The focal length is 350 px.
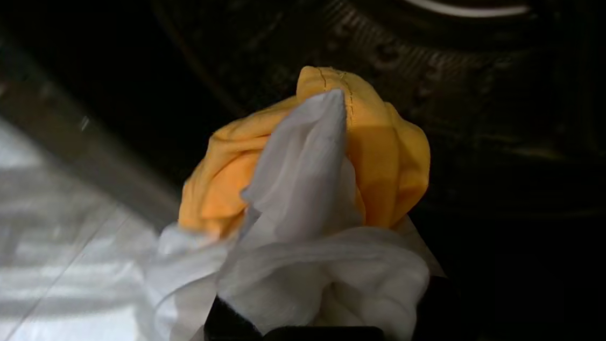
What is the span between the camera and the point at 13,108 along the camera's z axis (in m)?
0.278

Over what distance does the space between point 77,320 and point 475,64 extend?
0.821 meters

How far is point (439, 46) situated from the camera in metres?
0.605

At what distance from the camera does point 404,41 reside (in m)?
0.605

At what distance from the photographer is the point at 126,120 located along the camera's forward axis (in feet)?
0.895

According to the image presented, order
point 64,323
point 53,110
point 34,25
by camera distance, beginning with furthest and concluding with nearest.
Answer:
1. point 64,323
2. point 53,110
3. point 34,25

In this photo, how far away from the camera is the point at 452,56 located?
0.592m

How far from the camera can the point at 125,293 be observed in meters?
0.636

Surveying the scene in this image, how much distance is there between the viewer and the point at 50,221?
67.7 cm

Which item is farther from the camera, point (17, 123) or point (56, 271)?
point (56, 271)

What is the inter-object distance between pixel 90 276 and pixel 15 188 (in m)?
0.262

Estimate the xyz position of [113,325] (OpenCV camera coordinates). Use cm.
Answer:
(-34.4, 28.1, 61.2)

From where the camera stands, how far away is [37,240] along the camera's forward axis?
0.660 m

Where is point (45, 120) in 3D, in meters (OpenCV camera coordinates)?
(-0.229, -0.044, 0.298)

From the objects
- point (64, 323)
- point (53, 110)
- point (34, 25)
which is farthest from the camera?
point (64, 323)

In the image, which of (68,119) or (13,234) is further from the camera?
(13,234)

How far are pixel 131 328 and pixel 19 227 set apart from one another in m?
0.314

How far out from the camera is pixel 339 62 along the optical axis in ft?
1.790

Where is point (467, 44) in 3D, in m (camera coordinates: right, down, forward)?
(0.277, -0.213, 0.596)

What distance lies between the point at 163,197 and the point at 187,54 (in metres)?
0.150

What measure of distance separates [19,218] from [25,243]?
5.5cm

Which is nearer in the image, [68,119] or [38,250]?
[68,119]

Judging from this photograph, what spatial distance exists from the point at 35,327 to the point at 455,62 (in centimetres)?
86.5
